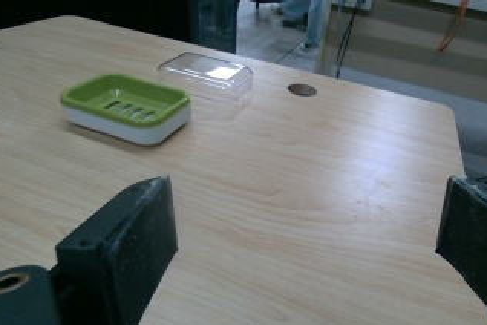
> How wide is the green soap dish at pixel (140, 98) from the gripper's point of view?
13.6 cm.
